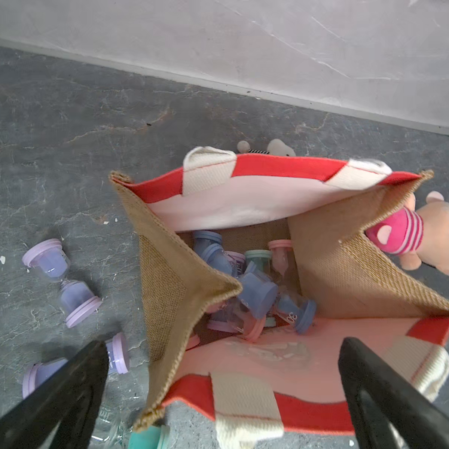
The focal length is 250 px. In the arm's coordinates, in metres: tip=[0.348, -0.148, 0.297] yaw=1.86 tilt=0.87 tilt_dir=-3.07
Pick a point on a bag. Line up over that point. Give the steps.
Bag: at (324, 268)
Spot straight below the gripper: (176, 331)
Gap right in the image ≈ 0.143 m
Gap up in the image ≈ 0.061 m
Image right, in the arm's axes = (cos(yaw), sin(yaw)) = (cos(1.86), sin(1.86)) = (-0.285, 0.958)
Image up, in the arm's axes = (-sin(yaw), cos(yaw)) = (-0.958, -0.285)
Move = gap right × image right + gap up × image up = 0.143 × (-0.285, 0.958) + 0.061 × (-0.958, -0.285) = (-0.099, 0.120) m
Goal = tip + move = (0.348, -0.148) + (-0.099, 0.120) = (0.249, -0.028) m
Length of the move = √((-0.099)² + 0.120²) = 0.156 m
Already lined up (within 0.02 m)? 0.156 ≥ 0.02, so no
